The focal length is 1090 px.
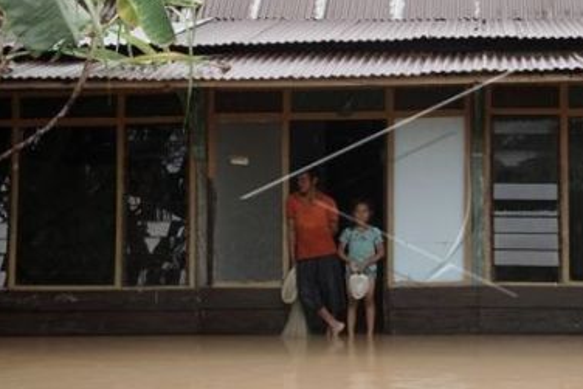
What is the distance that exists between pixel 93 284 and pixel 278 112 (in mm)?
2331

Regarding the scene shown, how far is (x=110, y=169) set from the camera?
10268 millimetres

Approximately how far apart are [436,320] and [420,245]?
2.25 ft

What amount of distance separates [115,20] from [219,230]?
9.80 ft

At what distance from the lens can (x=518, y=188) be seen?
32.0 ft

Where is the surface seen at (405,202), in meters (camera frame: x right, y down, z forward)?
(1.04, 0.07, 9.90)

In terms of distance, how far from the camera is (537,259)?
9673 mm

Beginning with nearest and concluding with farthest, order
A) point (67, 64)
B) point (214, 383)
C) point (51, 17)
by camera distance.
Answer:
1. point (51, 17)
2. point (214, 383)
3. point (67, 64)

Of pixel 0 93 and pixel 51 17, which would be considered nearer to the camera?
pixel 51 17

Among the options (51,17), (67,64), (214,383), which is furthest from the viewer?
(67,64)

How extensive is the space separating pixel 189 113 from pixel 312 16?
1.79 m

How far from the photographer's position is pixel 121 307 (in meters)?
10.2

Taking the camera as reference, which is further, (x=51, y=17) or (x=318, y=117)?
(x=318, y=117)

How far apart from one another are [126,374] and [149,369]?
234 mm

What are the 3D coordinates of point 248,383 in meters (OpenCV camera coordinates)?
(-0.29, 1.31, 7.58)

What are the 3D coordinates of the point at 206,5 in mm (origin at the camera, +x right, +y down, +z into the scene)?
(-866, -1952, 11361)

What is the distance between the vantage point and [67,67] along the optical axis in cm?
911

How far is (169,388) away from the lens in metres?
7.46

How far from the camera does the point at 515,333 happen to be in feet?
31.6

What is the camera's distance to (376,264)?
31.9 ft

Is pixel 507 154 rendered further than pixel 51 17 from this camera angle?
Yes

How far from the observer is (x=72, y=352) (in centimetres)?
924

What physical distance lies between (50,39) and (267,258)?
6.34 m
